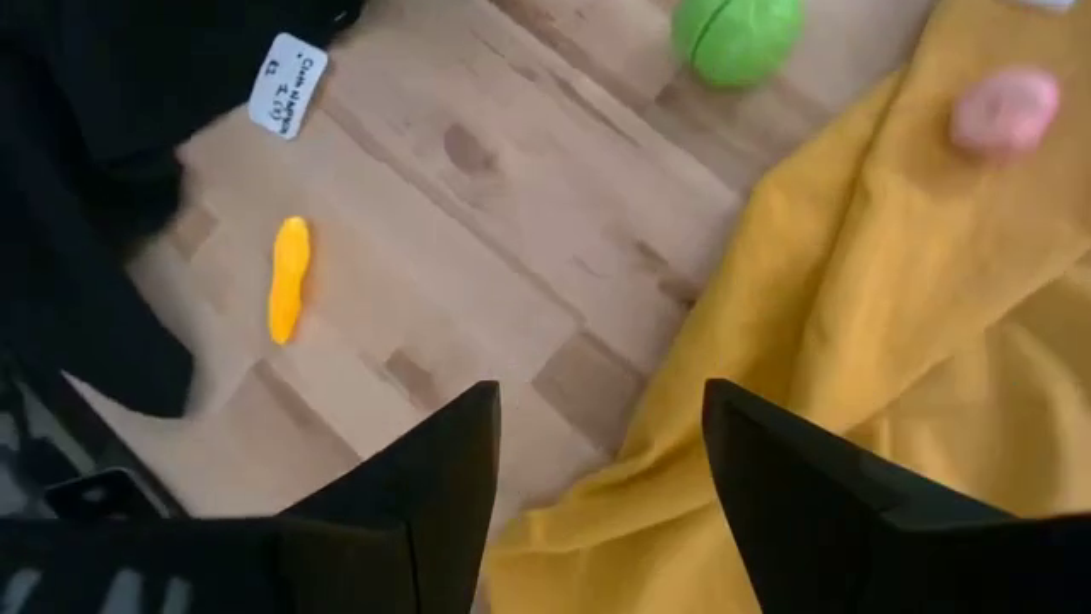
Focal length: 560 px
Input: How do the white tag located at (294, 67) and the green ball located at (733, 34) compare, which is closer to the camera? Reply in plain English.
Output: Should be the green ball.
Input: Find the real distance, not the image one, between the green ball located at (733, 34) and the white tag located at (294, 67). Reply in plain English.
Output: I'd say 8.8 in.
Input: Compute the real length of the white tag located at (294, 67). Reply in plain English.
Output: It measures roughly 2.0 in.
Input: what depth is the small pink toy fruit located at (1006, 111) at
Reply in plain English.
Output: 7.8 in.
